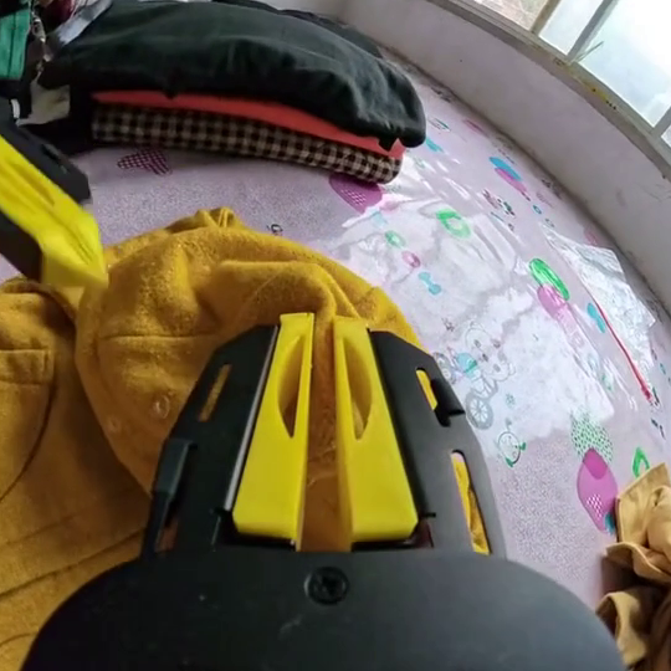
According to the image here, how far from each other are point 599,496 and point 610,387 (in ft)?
0.92

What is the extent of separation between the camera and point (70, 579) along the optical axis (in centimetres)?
18.1

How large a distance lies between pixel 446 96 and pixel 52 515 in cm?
190.9

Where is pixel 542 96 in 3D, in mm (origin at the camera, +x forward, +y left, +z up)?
(1200, -965, 1065)

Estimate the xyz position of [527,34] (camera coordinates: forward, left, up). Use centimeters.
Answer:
(116.3, -97.7, 144.9)

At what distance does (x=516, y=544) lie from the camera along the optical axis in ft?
1.20

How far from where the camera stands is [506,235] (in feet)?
2.53

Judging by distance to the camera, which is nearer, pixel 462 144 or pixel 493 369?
pixel 493 369

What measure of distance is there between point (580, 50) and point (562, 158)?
60.3 cm

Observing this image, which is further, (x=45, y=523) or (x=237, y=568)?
(x=45, y=523)

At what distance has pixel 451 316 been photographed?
52.7 cm

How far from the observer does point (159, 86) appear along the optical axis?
0.35m

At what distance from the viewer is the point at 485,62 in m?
1.29

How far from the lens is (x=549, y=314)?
661 millimetres

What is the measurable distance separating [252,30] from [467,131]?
1.07m

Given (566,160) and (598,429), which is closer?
(598,429)

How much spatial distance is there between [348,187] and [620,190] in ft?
4.57

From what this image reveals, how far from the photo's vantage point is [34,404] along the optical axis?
0.756 feet

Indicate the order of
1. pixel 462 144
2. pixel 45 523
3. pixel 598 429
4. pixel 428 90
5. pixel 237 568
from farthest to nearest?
1. pixel 428 90
2. pixel 462 144
3. pixel 598 429
4. pixel 45 523
5. pixel 237 568

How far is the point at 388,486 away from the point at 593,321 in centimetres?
93.2

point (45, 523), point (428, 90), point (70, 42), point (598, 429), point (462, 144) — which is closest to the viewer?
point (45, 523)

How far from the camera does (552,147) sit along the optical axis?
4.218 feet

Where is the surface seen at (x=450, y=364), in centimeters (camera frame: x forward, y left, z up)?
(47.3, -16.1, -4.1)
